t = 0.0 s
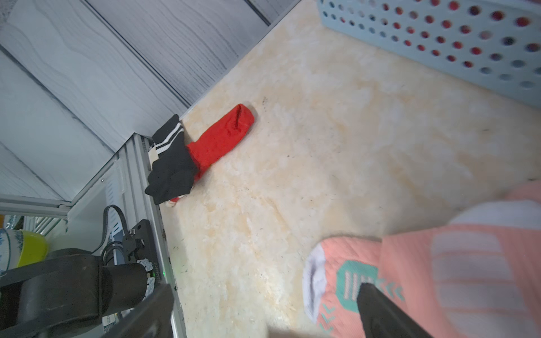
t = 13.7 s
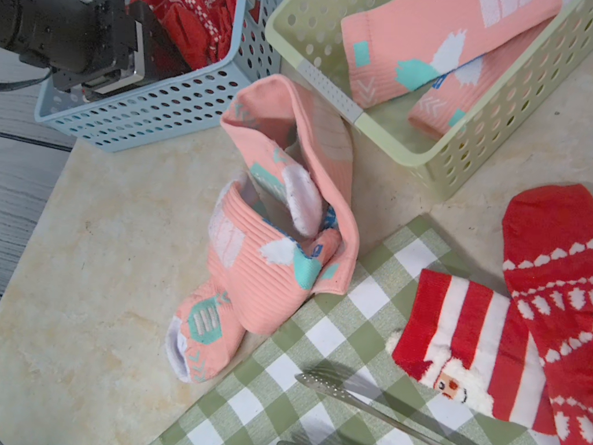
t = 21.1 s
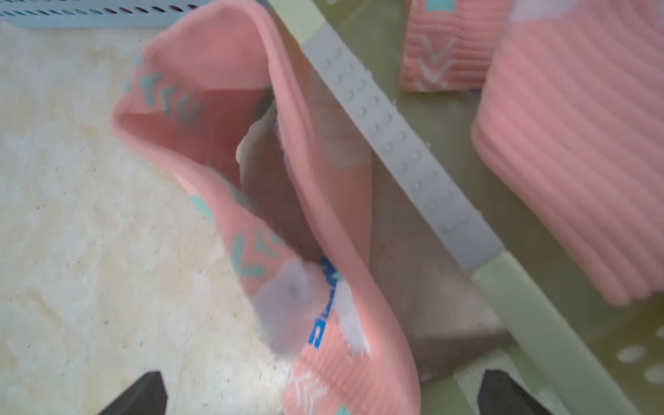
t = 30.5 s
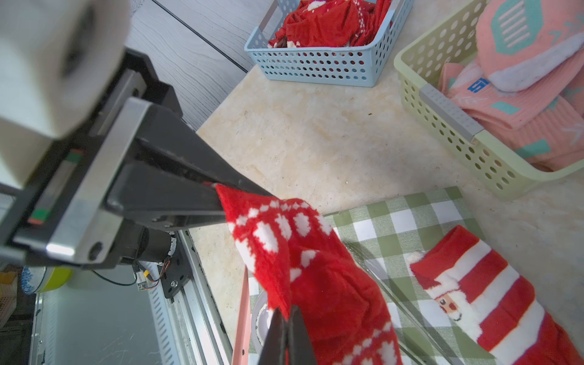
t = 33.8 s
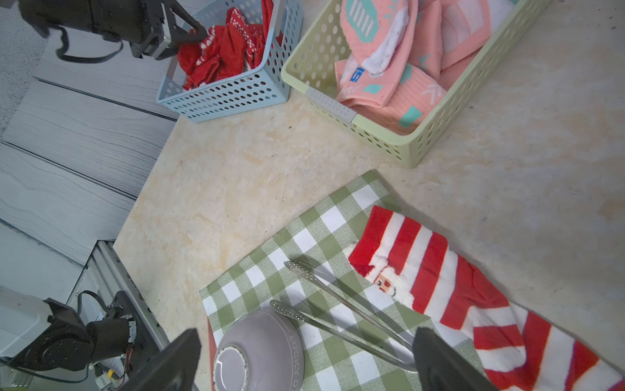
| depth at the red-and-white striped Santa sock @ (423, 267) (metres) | 0.22 |
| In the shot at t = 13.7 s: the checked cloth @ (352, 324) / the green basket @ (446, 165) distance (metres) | 0.13 |
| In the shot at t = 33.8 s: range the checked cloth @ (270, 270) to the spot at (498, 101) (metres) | 0.34 |
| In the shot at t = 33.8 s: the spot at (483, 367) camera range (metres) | 0.18 |
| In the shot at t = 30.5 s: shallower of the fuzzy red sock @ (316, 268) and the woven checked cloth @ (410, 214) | fuzzy red sock |
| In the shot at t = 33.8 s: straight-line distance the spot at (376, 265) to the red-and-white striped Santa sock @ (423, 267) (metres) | 0.05 |
